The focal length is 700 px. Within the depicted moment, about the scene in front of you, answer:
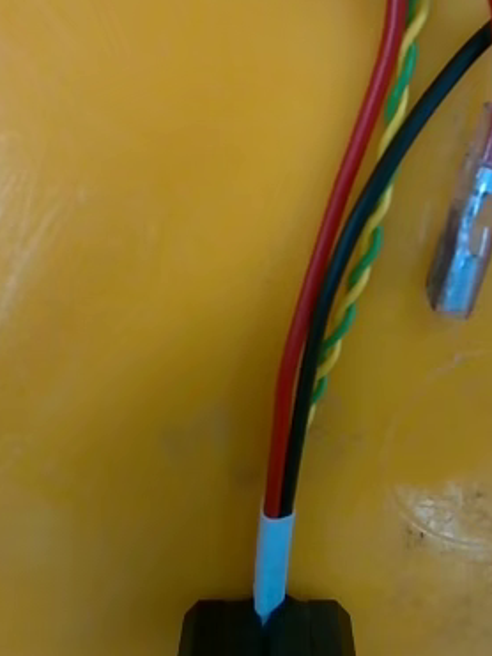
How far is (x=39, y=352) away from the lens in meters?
0.085

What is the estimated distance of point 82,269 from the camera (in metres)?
0.080

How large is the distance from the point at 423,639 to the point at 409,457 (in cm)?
3.4

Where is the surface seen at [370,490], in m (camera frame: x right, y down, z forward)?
(0.017, 0.022, 0.094)

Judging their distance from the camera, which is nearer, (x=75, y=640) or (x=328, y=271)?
(x=328, y=271)

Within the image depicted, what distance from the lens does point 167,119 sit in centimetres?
7.3

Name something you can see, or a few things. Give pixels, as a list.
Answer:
- red-and-black cable (324,299)
- twisted yellow-and-green cable (399,89)

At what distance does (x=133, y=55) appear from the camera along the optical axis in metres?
0.070

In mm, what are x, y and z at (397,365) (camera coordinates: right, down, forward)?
(19, 4, 86)

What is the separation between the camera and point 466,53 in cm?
6.8

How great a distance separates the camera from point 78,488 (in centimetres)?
9.4

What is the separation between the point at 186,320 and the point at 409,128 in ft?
0.109

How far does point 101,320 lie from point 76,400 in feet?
0.038

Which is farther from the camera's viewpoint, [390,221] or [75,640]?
[75,640]

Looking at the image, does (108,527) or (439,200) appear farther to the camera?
(108,527)

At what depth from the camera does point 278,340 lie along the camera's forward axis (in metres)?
0.084

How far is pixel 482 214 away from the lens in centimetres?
7.3
